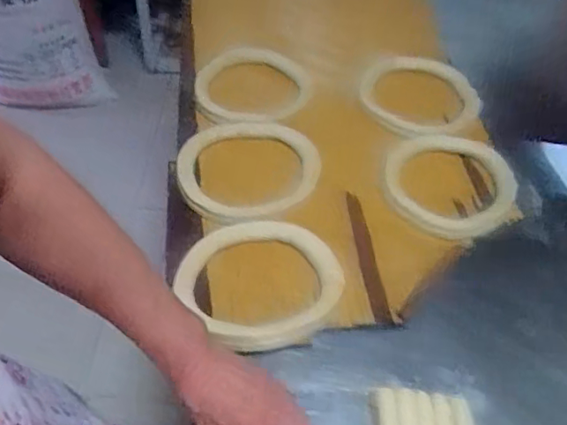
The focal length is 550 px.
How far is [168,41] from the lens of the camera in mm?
2085

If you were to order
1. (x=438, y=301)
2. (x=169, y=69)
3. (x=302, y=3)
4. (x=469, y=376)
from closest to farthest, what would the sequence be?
(x=469, y=376) < (x=438, y=301) < (x=302, y=3) < (x=169, y=69)

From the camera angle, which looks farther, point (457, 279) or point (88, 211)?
point (457, 279)

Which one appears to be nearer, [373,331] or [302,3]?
[373,331]

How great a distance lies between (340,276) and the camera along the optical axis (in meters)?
0.623

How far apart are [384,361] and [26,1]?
5.781 ft

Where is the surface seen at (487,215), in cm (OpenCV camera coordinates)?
(26.0, 0.4, 70.5)

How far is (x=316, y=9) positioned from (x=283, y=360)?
685mm

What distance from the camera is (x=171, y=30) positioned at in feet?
6.672

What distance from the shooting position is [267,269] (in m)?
0.632

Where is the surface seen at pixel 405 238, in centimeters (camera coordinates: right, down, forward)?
(15.1, 3.2, 68.5)

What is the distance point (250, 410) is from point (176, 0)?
68.71 inches

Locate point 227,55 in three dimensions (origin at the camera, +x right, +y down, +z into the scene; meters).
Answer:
(-0.096, -0.271, 0.949)

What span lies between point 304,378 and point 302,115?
1.530ft

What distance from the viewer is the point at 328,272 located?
2.043 ft

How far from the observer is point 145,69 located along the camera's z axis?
2.151 metres

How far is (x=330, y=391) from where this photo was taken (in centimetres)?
54.4

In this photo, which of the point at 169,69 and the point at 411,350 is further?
the point at 169,69

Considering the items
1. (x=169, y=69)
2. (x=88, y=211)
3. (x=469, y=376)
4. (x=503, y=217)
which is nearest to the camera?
(x=88, y=211)

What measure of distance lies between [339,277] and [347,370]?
106mm

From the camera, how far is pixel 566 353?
1.982ft

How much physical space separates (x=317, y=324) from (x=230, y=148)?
1.027 ft

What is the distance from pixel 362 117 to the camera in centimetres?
84.8
